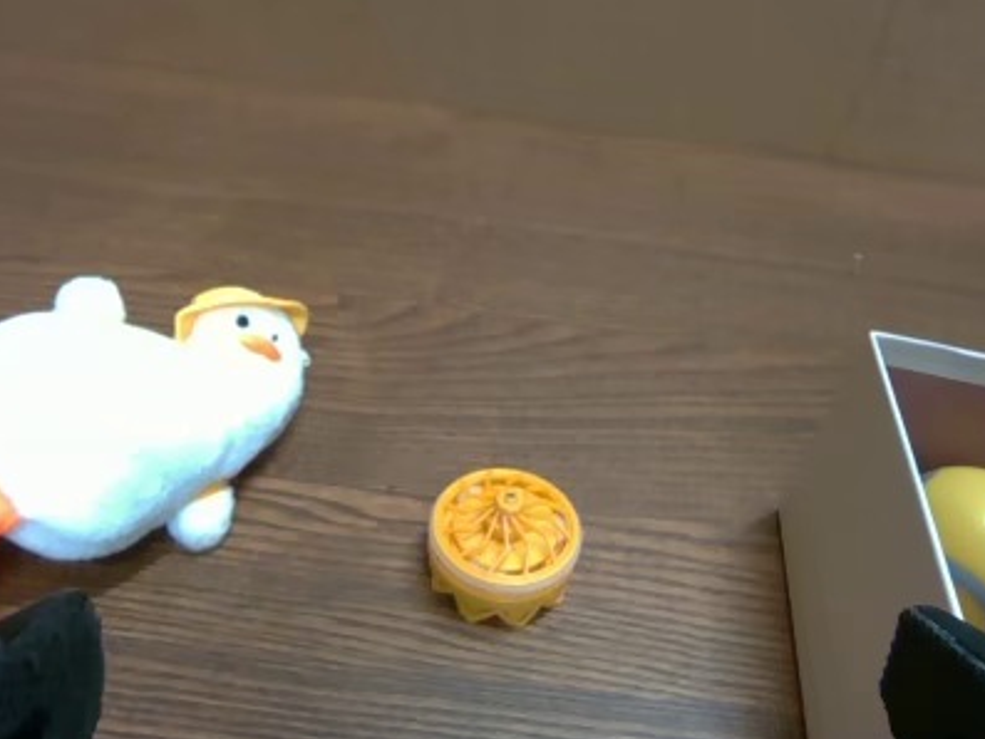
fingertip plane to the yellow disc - 151mm
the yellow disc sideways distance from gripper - 2mm to the right
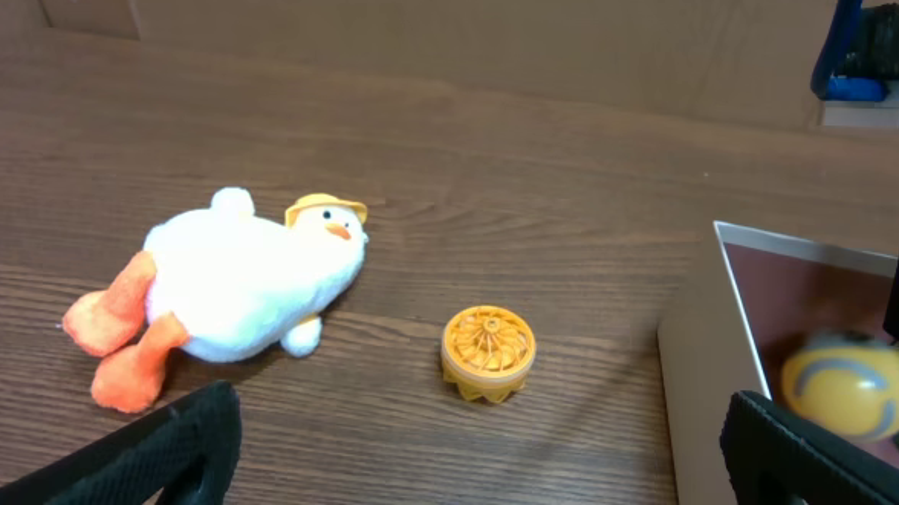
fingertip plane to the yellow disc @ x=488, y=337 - 151mm
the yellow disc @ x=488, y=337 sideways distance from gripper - 2mm to the right
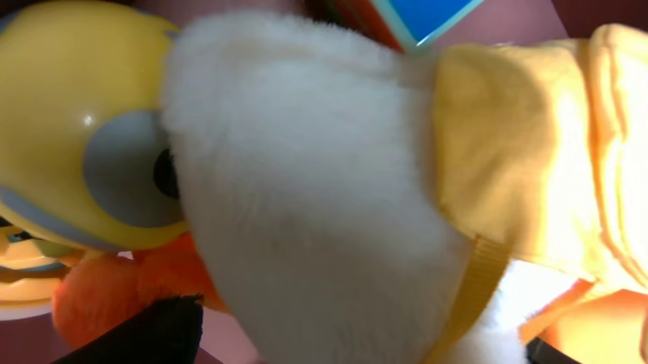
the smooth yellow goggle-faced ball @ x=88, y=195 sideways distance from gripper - 42mm to the left
